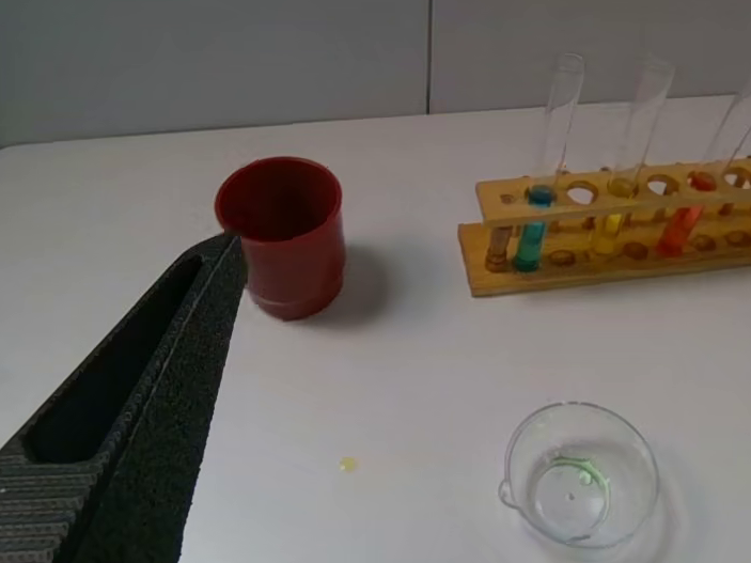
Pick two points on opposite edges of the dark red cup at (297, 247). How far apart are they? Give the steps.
Actual size ≈ 11.2 cm
Opposite edges: (259, 159), (324, 307)
Size in pixels = √((324 - 259)² + (307 - 159)²) = 162 px
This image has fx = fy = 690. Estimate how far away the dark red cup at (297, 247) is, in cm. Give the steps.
Depth = focal length · actual size / size in pixels = 690 · 11.2 / 162 = 47.7 cm
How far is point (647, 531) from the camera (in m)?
0.409
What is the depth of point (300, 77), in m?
0.602
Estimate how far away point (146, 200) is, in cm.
54.6
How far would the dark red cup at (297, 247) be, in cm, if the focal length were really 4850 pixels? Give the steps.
Depth = focal length · actual size / size in pixels = 4850 · 11.2 / 162 = 335.3 cm
